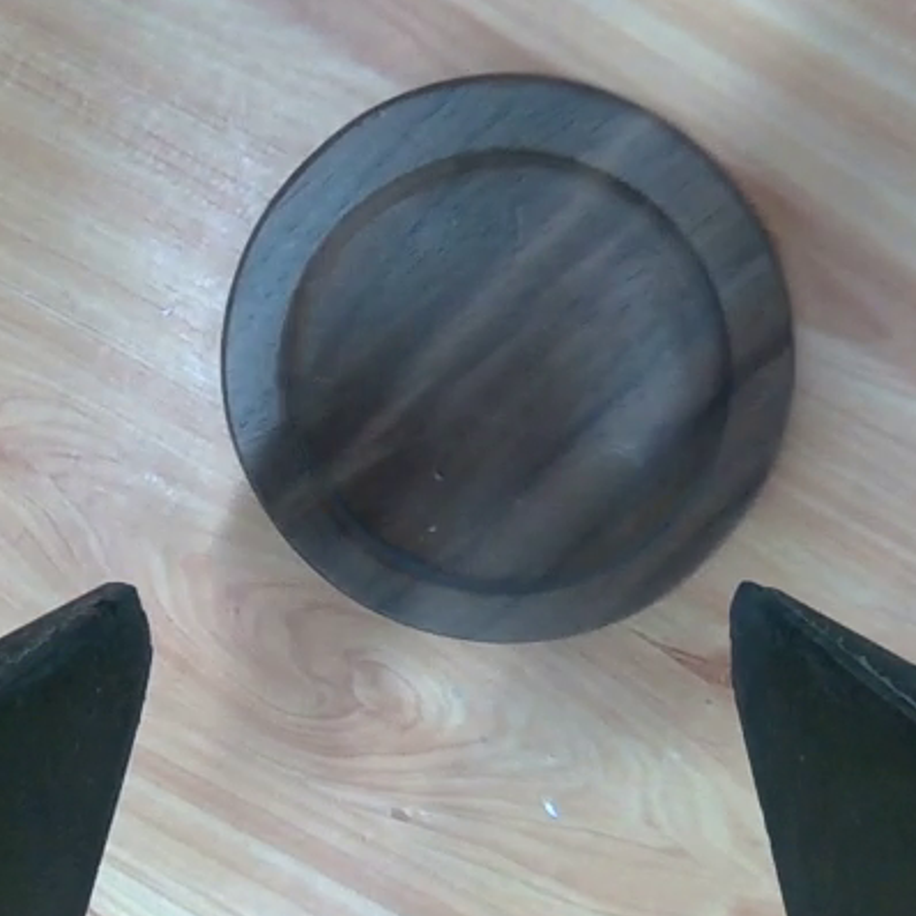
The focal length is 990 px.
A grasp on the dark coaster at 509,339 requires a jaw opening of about 8.9 cm.
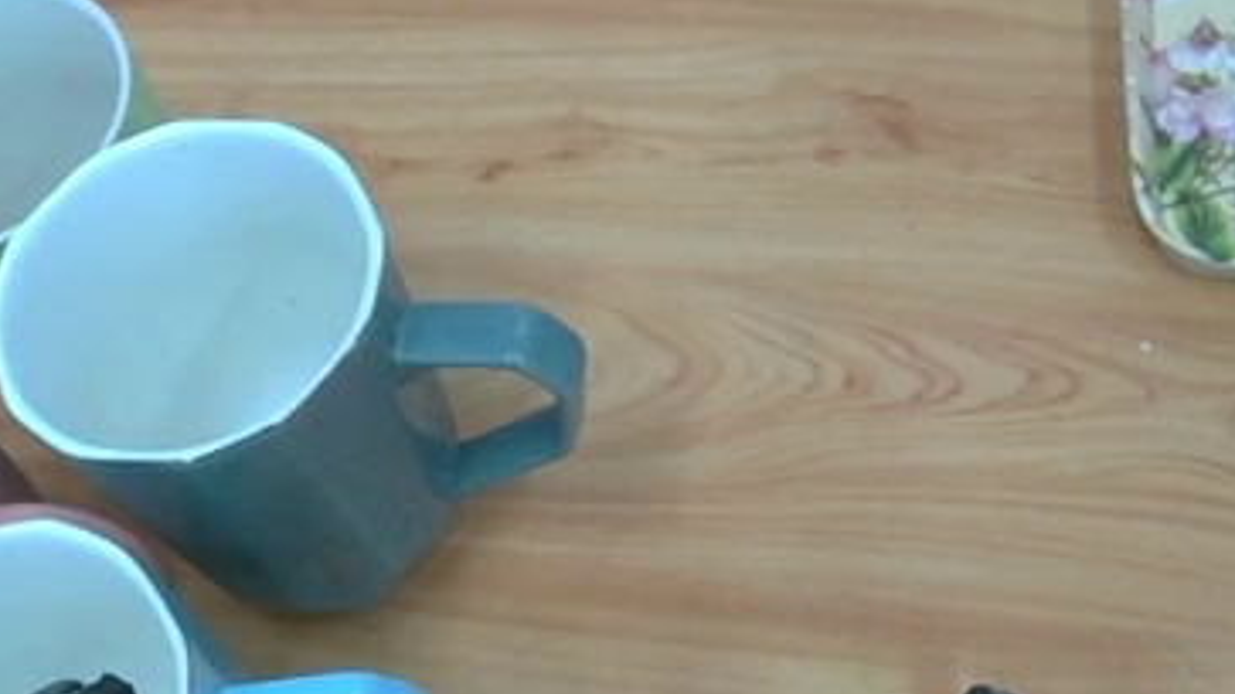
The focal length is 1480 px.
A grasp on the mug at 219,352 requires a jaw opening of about 7.7 cm.
